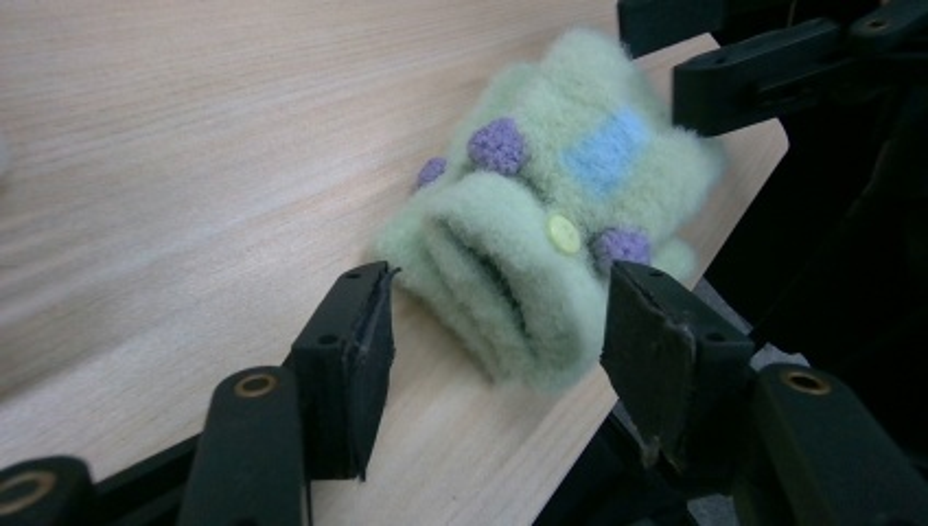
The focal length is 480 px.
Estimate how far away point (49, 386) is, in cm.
9.1
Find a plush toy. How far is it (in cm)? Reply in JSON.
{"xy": [561, 191], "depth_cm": 13.0}
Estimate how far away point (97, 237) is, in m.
0.105
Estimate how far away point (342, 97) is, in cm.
15.7
